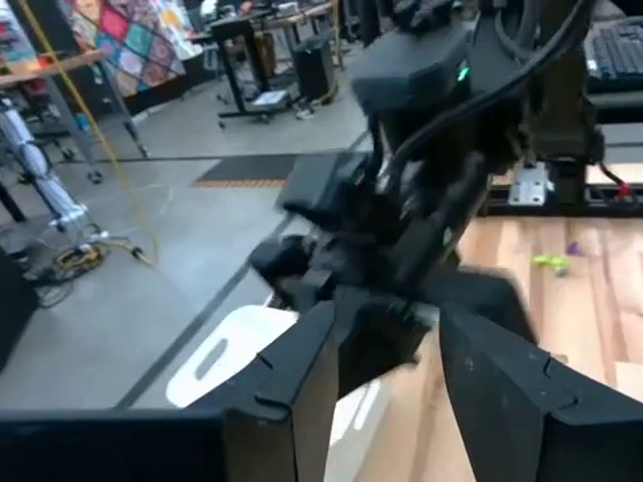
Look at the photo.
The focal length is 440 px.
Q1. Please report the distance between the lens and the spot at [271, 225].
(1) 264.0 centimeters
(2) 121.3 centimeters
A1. 1

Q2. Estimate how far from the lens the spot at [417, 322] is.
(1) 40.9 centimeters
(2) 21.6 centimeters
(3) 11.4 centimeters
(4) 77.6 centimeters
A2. 2

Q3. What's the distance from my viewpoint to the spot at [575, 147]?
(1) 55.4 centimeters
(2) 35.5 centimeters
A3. 1

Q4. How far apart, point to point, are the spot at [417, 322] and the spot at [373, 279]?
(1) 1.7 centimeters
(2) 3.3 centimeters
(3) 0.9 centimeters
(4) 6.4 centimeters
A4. 2

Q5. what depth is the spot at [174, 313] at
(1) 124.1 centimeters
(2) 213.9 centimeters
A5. 2

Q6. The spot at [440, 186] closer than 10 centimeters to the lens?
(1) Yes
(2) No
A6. 2

